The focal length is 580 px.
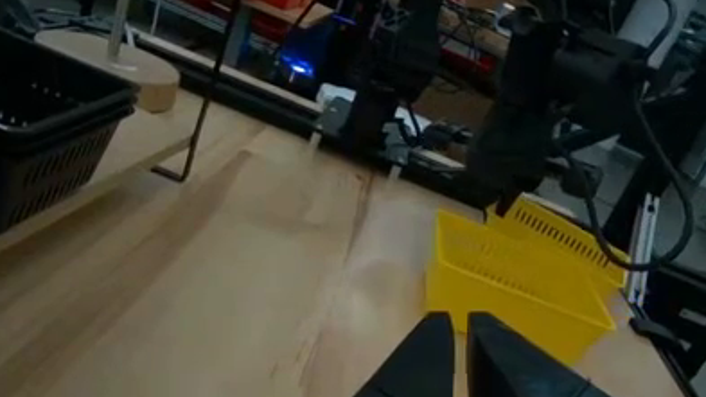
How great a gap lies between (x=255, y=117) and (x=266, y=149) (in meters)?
0.11

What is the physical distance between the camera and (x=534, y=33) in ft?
1.67

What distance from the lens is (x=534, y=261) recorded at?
1.732 ft

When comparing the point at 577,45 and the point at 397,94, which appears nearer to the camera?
the point at 577,45

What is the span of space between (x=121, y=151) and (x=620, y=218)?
0.61m

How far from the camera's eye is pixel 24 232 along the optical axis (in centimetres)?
32.6

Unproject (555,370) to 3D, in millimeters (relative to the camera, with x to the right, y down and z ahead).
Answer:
(28, 24, 76)

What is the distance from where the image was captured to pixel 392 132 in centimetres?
77.6

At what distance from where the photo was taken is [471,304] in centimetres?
44.9

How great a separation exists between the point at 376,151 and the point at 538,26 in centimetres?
29.6

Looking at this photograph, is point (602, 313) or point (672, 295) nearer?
point (602, 313)

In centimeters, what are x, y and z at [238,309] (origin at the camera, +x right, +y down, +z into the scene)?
(-7.5, 7.4, 39.2)

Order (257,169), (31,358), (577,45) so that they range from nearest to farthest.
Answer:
(31,358) → (577,45) → (257,169)

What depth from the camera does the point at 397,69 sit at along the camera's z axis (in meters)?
0.70

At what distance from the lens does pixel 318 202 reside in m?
0.60

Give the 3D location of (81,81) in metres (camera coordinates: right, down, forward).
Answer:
(-0.157, -0.067, 0.363)

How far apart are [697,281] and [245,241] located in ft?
2.13

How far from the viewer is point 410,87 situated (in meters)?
0.72

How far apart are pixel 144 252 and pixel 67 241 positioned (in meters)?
0.05

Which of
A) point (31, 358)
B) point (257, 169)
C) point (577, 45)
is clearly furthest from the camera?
point (257, 169)

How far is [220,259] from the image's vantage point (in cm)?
44.2

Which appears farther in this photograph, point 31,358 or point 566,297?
point 566,297

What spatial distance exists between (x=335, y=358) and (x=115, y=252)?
0.535 ft
